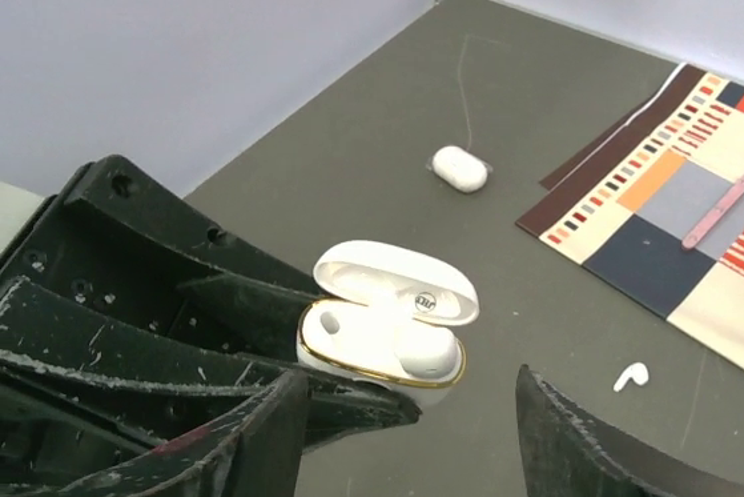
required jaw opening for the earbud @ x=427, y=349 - 2.0 centimetres.
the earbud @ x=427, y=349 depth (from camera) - 15.8 centimetres.
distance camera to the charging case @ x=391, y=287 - 16.3 centimetres.
